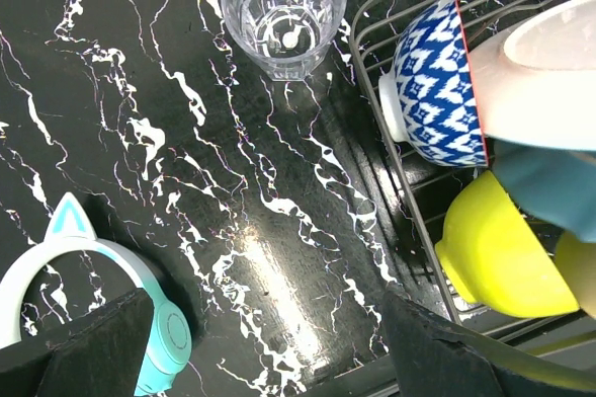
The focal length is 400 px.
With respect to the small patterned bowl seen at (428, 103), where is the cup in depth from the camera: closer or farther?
farther
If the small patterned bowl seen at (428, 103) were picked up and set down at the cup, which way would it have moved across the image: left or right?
left
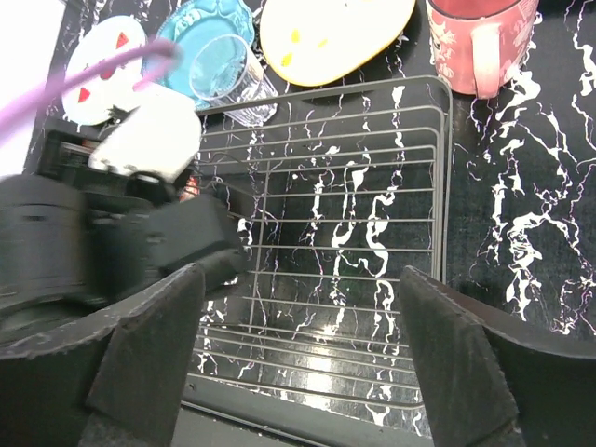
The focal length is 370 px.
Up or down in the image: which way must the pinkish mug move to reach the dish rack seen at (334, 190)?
down
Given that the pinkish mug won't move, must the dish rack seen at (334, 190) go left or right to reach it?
right
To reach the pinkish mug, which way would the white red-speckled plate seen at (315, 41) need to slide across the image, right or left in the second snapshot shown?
right
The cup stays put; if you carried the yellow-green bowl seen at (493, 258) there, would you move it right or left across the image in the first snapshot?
left
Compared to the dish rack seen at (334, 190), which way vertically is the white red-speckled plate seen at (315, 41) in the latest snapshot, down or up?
up
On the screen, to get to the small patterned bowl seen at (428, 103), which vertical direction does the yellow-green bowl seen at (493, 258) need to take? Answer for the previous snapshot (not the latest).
up
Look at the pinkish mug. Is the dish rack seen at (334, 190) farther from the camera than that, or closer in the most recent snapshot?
farther
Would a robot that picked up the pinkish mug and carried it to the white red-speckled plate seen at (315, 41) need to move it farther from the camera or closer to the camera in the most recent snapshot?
farther
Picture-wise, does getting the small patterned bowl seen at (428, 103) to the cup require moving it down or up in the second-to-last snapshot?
up
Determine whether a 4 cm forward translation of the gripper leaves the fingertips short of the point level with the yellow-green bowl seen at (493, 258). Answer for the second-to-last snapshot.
yes
